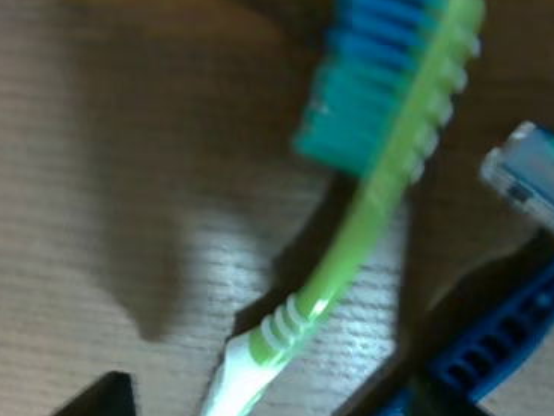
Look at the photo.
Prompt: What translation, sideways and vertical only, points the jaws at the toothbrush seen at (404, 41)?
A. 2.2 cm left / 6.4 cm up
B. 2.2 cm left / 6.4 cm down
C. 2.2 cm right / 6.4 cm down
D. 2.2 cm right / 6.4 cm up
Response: D. 2.2 cm right / 6.4 cm up

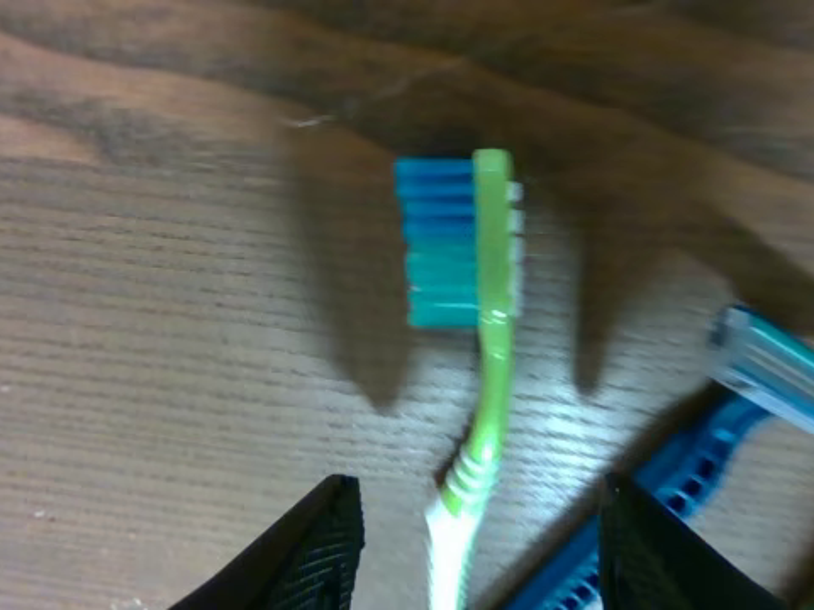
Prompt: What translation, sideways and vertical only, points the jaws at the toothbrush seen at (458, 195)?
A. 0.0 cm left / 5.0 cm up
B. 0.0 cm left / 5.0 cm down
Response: A. 0.0 cm left / 5.0 cm up

